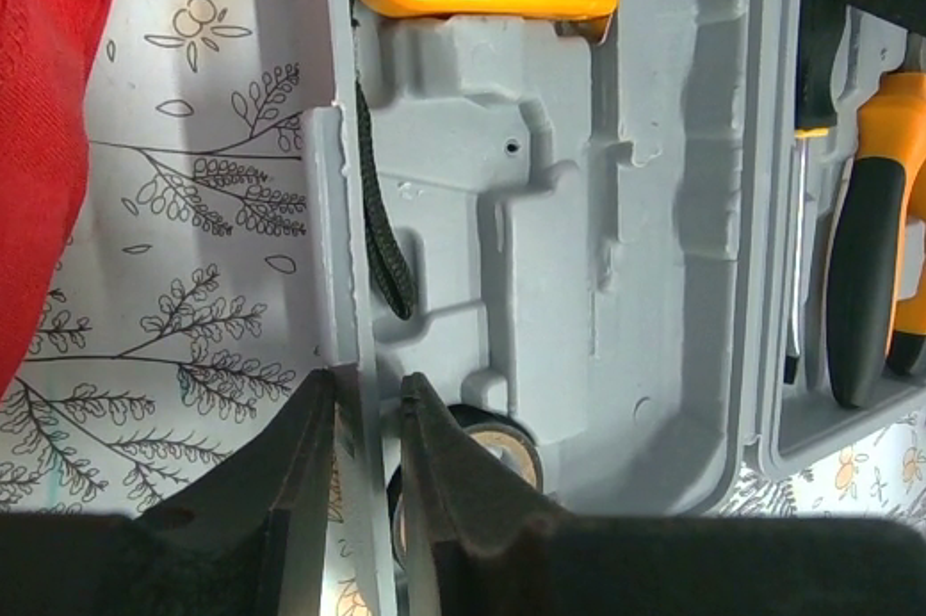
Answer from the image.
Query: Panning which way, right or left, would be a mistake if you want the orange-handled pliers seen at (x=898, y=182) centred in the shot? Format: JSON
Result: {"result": "left"}
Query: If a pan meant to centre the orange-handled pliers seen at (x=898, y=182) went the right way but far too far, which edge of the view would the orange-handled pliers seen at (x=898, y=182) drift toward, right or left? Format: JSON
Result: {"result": "left"}
